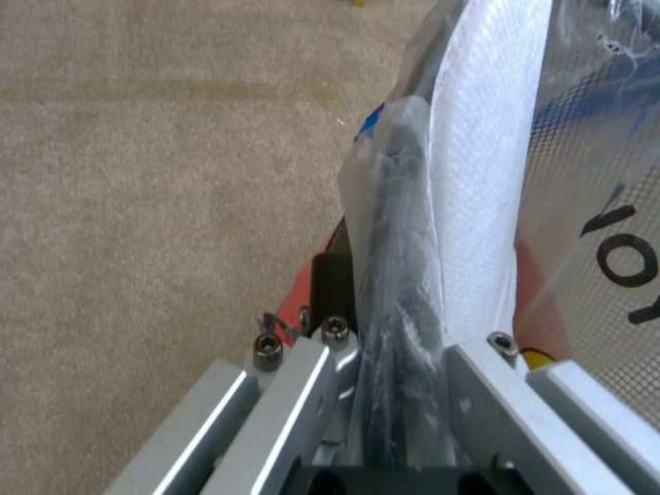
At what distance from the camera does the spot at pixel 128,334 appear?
15.3 inches

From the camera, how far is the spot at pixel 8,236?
15.8 inches

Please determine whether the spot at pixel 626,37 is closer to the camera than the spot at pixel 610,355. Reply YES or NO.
YES

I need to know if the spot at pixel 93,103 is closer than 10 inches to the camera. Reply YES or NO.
NO

